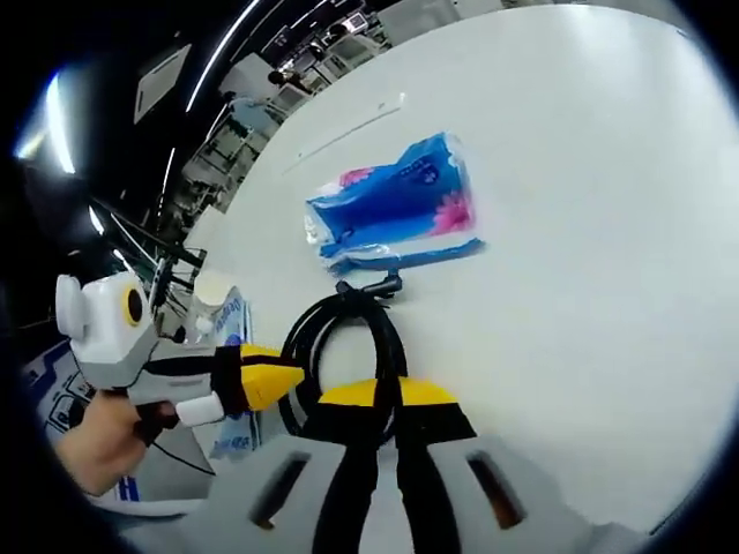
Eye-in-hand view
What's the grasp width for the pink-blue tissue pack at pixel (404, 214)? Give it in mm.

74 millimetres.

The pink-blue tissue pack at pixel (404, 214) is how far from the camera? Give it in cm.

17.4 centimetres.

